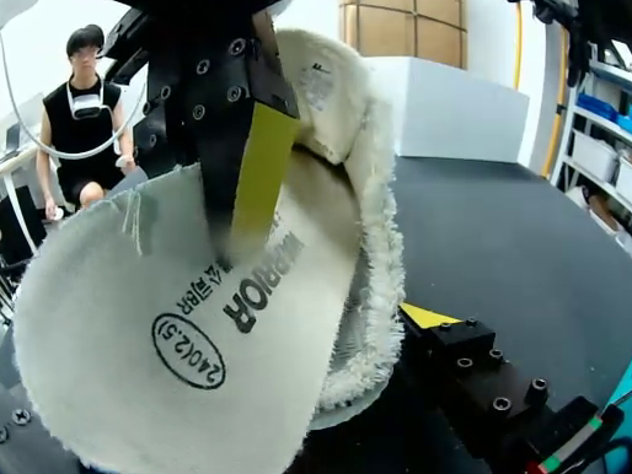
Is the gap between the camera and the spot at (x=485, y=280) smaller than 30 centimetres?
yes
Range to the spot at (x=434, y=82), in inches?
~11.0 inches
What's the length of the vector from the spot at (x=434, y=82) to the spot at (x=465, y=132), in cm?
~9.9 centimetres
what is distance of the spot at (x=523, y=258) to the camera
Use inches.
~6.4 inches
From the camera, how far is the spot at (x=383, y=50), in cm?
~110.0 centimetres
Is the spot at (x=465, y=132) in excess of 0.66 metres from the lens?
no
